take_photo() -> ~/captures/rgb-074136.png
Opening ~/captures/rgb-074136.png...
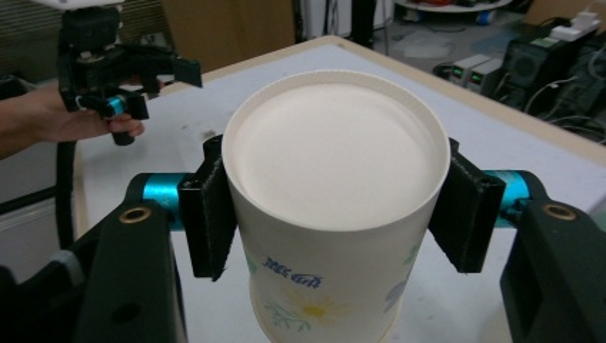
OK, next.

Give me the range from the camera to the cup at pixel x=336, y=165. I'd estimate 0.080 m.
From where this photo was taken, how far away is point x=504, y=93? Roughly 1.460 m from the viewpoint.
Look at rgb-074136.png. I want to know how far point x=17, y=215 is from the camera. Close to 1.244 m.
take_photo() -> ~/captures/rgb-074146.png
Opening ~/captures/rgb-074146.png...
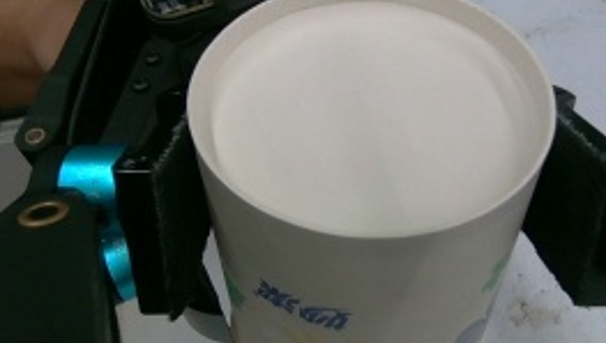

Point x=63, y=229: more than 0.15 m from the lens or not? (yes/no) no
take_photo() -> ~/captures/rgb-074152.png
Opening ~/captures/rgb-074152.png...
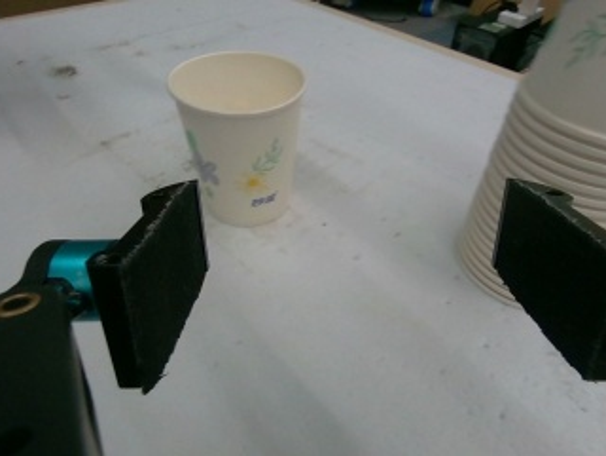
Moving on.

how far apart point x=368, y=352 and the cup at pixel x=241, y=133 Roughly 0.120 m.
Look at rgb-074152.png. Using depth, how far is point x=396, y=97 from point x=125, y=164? approx 0.240 m
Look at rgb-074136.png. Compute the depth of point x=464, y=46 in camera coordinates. Close to 2.212 m.
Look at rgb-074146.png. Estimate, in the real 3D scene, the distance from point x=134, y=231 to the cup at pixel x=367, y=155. Roughly 0.036 m.
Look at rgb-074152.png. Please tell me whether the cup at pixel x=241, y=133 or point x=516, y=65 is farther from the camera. That would be point x=516, y=65.
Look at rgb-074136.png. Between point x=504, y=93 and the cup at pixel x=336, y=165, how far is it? My estimate is 1.715 m.
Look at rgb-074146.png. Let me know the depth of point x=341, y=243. Estimated at 0.066 m.
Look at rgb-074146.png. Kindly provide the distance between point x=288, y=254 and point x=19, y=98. roughly 0.248 m
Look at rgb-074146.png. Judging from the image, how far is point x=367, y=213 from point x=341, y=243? It's about 0.006 m.
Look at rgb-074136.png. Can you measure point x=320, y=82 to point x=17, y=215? Around 1.638 m, point to point.
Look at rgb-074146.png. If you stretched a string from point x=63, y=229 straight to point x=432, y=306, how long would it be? ~0.053 m
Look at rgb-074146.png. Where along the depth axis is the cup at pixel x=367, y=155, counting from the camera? 0.074 m or so.
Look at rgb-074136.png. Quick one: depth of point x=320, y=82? About 0.099 m from the camera.
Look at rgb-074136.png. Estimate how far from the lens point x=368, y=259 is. Estimated at 0.074 m.
